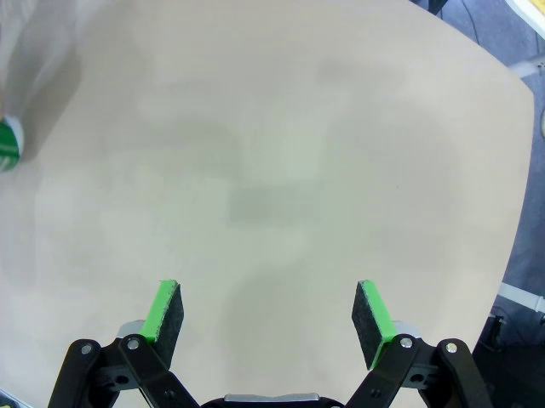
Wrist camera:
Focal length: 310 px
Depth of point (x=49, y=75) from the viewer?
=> Roughly 22.3 cm
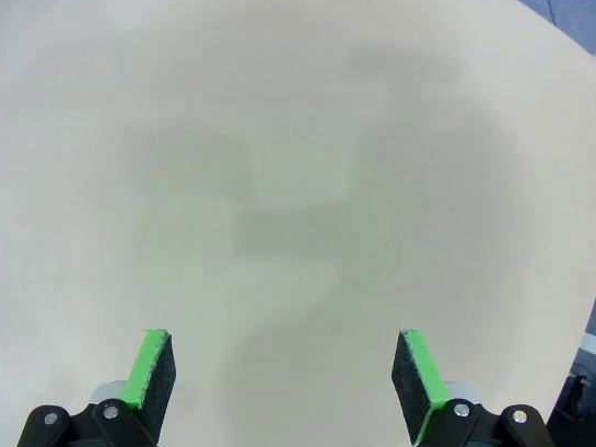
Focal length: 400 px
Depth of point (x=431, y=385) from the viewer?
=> Roughly 9.7 cm
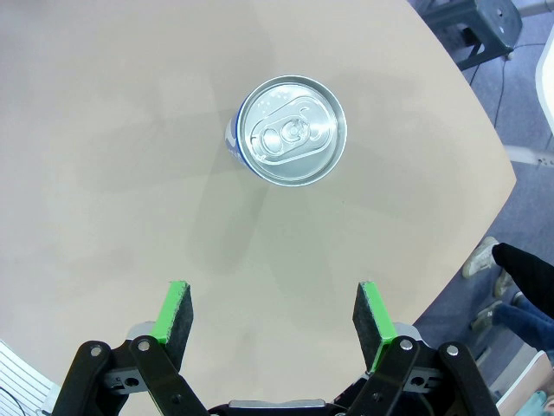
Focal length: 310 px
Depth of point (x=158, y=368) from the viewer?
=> Roughly 7.8 cm
